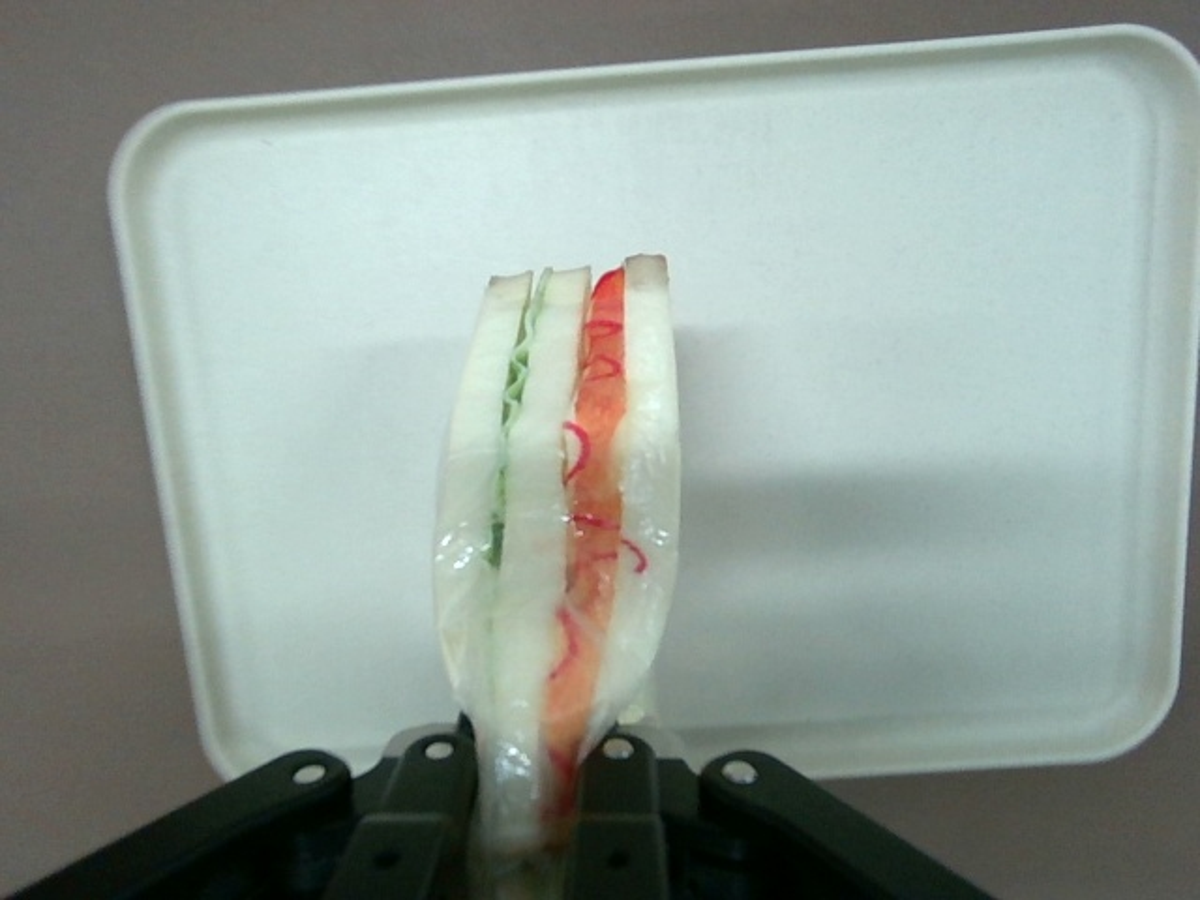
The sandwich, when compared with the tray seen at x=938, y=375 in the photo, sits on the left.
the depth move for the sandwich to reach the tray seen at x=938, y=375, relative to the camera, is farther
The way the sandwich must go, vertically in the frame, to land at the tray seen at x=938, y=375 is up.
